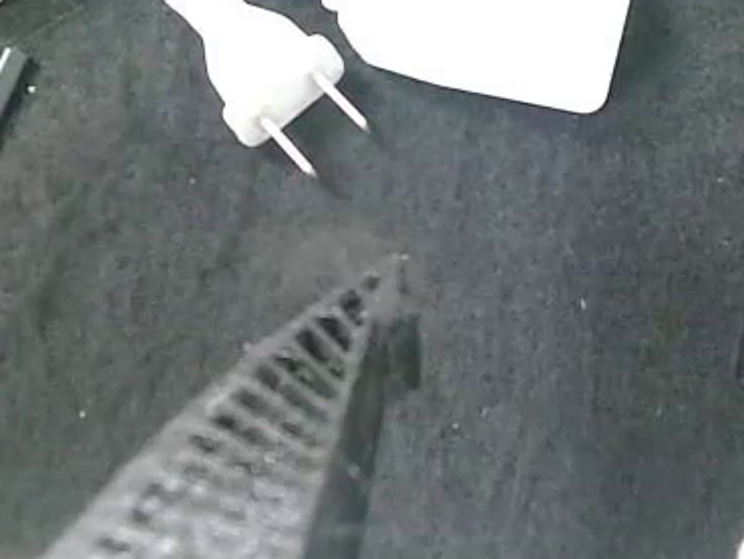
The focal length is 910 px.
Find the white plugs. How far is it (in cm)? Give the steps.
Location: (248, 61)
Endpoints: (214, 87), (320, 34)
Size in pixels = sqrt((320 - 214)^2 + (87 - 34)^2) = 119 px
Actual size ≈ 2.3 cm
Distance from the camera = focal length * actual size / size in pixels = 910 * 2.3 / 119 = 17.6 cm
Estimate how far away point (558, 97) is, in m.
0.168
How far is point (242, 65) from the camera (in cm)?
17.3
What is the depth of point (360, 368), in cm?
10.8
